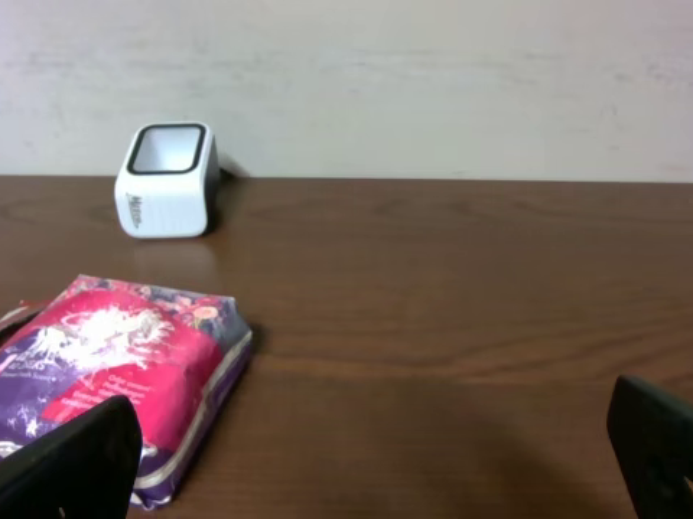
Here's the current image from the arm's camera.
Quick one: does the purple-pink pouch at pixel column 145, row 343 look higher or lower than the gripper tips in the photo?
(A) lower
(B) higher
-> B
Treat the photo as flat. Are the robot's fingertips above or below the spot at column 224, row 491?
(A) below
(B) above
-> B
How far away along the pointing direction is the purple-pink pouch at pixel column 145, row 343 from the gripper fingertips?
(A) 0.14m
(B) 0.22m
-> A
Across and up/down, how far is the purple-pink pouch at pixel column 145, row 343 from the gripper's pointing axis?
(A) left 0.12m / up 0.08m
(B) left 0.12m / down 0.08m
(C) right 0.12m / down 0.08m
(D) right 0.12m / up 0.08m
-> B
